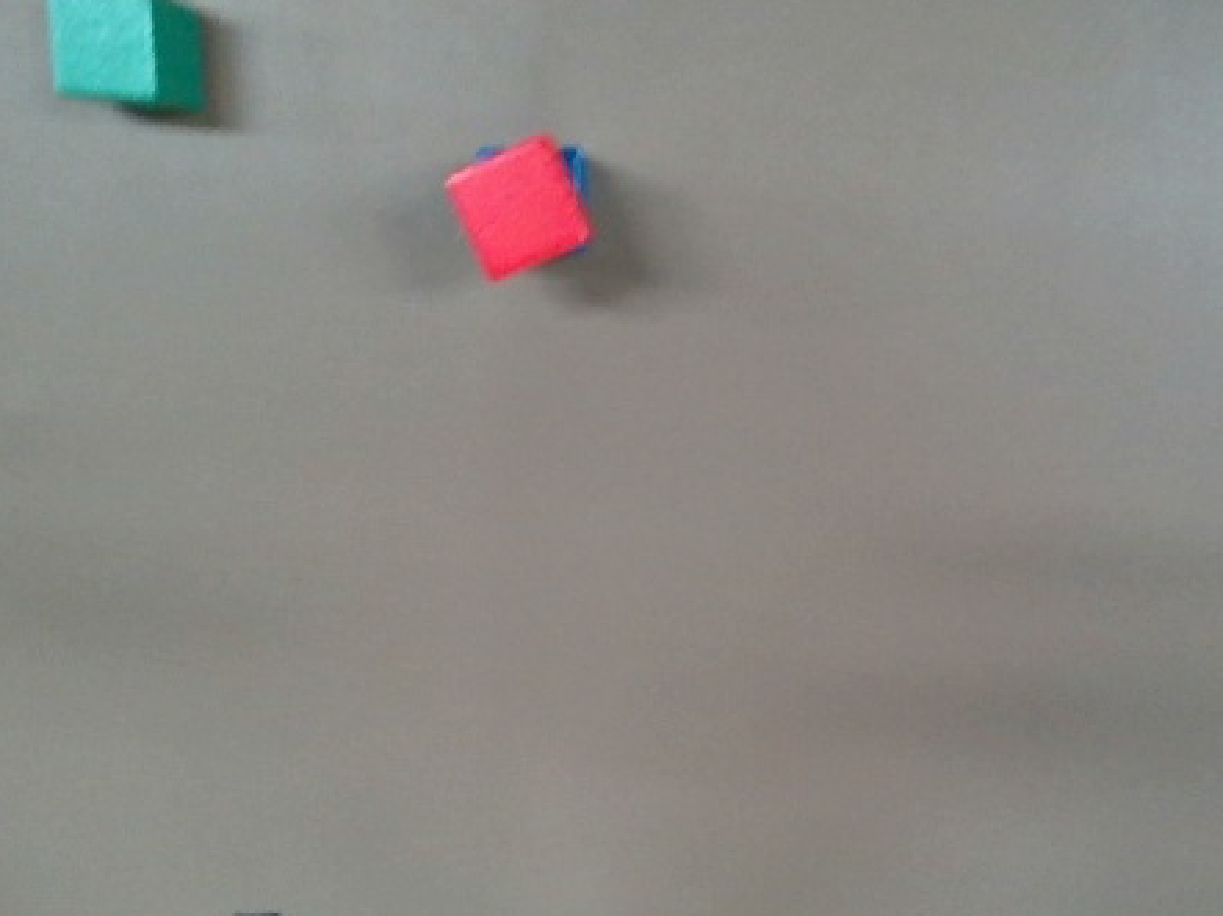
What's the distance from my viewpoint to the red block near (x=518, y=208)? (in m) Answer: about 0.475 metres
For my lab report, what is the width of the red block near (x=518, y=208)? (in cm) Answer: about 5.1 centimetres
